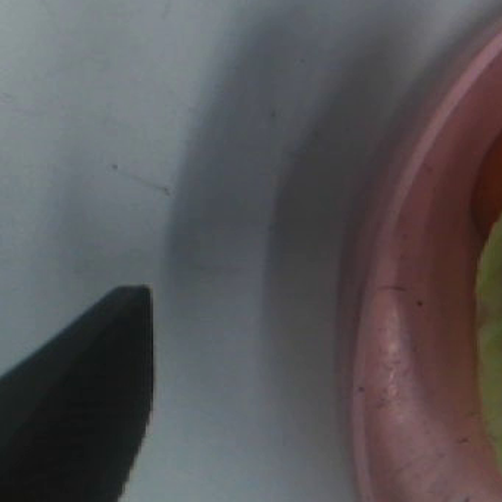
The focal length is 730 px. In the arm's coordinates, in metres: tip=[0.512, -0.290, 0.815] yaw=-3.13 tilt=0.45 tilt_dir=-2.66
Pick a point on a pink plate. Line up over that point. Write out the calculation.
Pink plate: at (427, 476)
Spot straight below the gripper: (237, 241)
Gap right in the picture ≈ 0.048 m
Gap up in the picture ≈ -0.067 m
Picture right, in the arm's axes = (cos(yaw), sin(yaw)) = (cos(-3.13), sin(-3.13)) = (-1.000, -0.012)
Picture up, in the arm's axes = (-sin(yaw), cos(yaw)) = (0.012, -1.000)
Move = gap right * picture right + gap up * picture up = 0.048 * (-1.000, -0.012) + (-0.067) * (0.012, -1.000) = (-0.049, 0.066) m
New position = tip + move = (0.512, -0.290) + (-0.049, 0.066) = (0.463, -0.224) m
Distance to move = sqrt((-0.049)^2 + 0.066^2) = 0.082 m
Lined up to begin with (within 0.02 m)? 0.082 >= 0.02, so no
